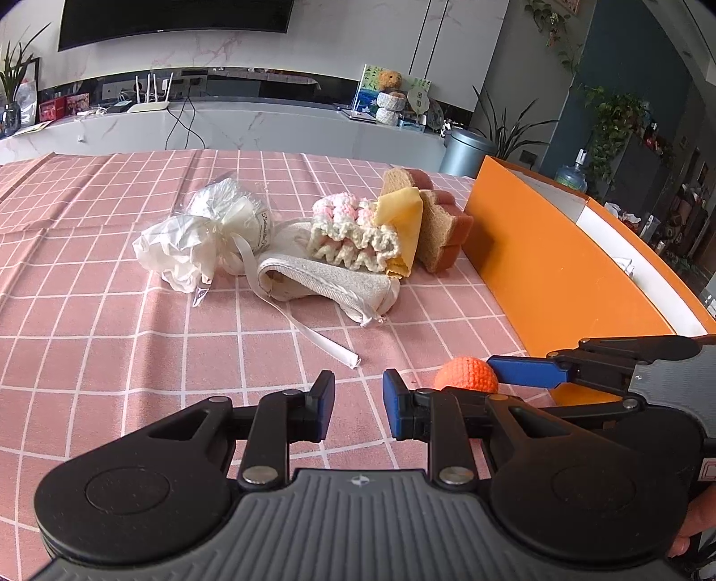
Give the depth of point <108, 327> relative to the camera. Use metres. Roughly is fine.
About 0.19 m.
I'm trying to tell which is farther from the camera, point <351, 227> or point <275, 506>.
Point <351, 227>.
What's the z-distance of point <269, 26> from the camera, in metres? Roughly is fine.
About 1.10 m.
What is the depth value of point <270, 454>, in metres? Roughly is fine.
About 0.07 m.
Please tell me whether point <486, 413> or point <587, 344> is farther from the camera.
Point <587, 344>.
